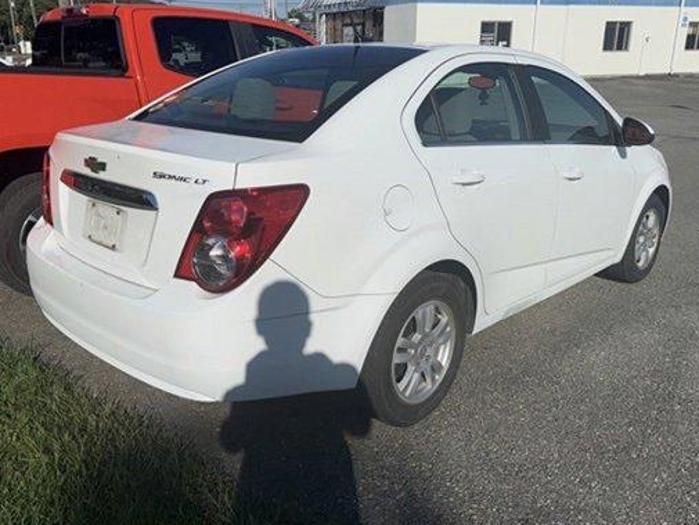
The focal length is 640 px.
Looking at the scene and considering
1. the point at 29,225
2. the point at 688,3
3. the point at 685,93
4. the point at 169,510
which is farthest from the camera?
the point at 688,3

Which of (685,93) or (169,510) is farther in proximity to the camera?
(685,93)

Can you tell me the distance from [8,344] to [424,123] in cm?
262

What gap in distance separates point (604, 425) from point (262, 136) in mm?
2066

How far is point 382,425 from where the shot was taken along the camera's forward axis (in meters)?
3.04

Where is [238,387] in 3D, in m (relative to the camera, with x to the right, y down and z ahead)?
(-0.41, 0.46, 2.39)

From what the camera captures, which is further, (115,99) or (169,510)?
(115,99)

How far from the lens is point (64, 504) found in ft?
7.55

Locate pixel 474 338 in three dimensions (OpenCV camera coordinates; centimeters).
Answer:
(76, 46, 396)

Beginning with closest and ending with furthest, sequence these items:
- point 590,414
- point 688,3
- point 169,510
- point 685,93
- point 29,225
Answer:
point 169,510 < point 590,414 < point 29,225 < point 685,93 < point 688,3

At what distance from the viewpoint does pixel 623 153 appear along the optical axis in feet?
13.7

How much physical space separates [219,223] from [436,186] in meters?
1.01

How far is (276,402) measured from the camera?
321cm

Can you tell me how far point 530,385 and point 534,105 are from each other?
1526 mm

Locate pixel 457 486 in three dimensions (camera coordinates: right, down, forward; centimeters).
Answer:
(44, 91, 264)

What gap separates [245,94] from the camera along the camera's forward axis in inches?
127

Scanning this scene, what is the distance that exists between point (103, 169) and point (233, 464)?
4.40ft

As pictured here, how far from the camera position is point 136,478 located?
2465 mm

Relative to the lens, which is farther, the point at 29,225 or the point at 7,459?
the point at 29,225

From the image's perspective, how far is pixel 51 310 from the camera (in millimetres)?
2959

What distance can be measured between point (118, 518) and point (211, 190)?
3.85 ft

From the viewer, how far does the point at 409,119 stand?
2.80 metres

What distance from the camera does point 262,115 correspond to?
2.92 m
